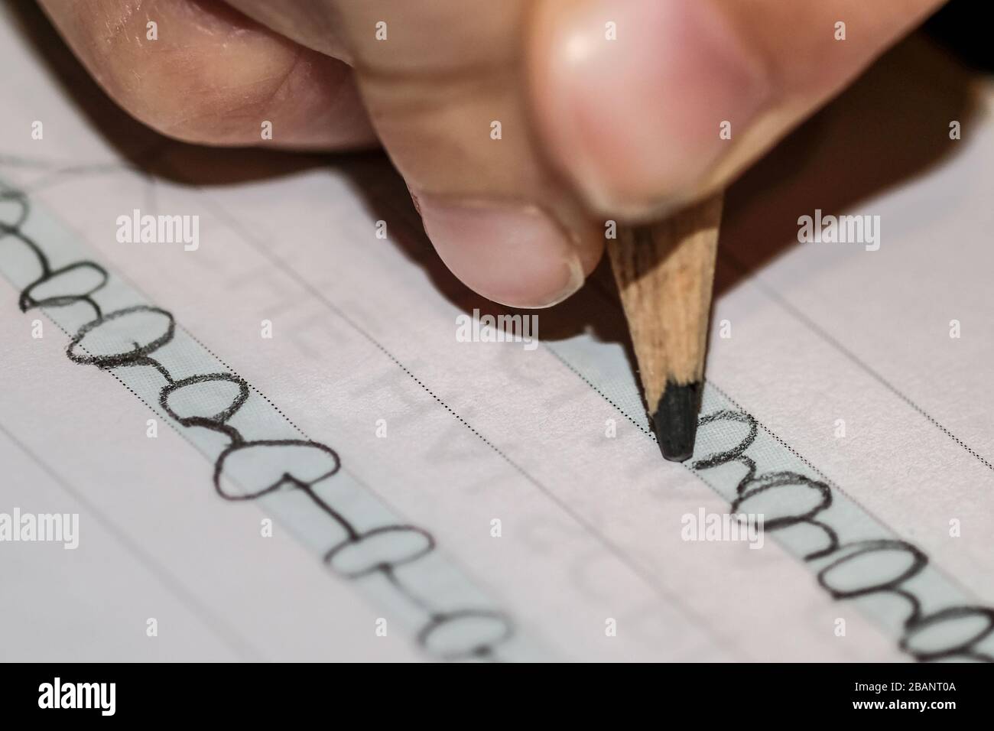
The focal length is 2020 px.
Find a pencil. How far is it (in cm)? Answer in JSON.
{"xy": [669, 315], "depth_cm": 12.5}
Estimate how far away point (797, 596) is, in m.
0.119
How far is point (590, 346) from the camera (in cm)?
13.7
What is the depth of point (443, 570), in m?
0.120
